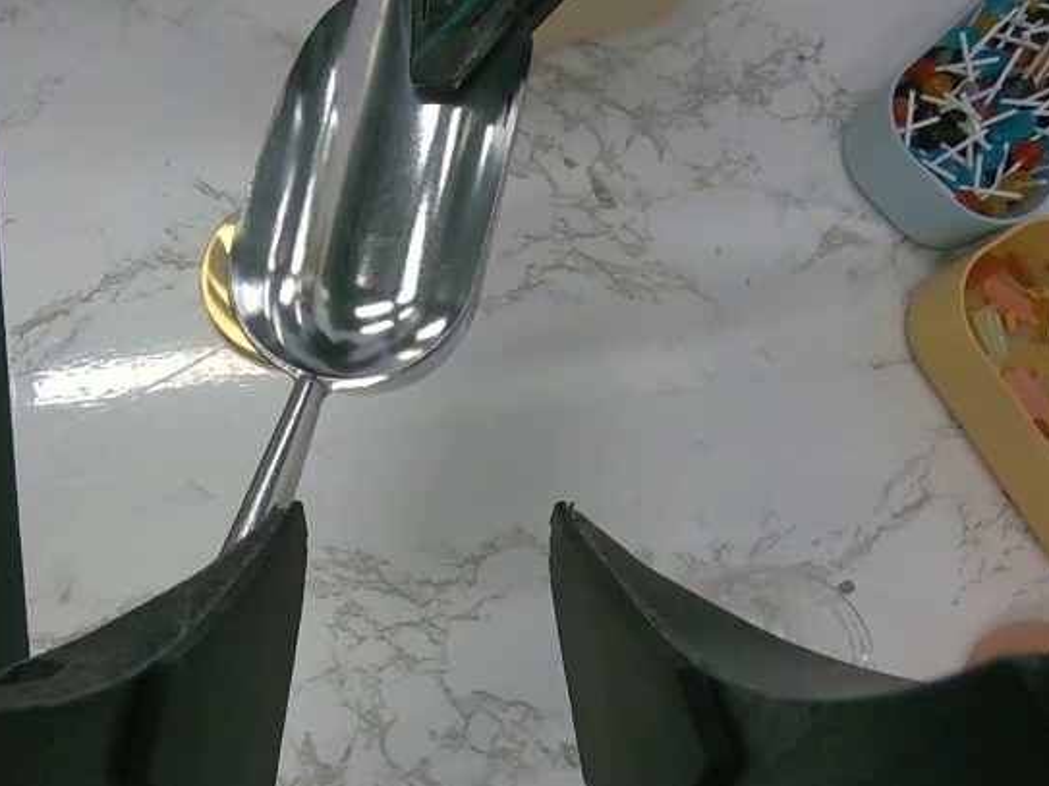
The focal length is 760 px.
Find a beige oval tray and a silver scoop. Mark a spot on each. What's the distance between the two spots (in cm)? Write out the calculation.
Beige oval tray: pixel (1017, 452), depth: about 37.5 cm
Silver scoop: pixel (369, 217), depth: about 18.1 cm
Gap in the image plane: about 31.3 cm
Depth gap = 37.5 - 18.1 = 19.4 cm
Total distance = sqrt(gap in the image plane^2 + depth gap^2) = sqrt(31.3^2 + 19.4^2) = 36.8 cm
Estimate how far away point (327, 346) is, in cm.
17.4
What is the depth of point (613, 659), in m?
0.102
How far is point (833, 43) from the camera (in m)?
0.436
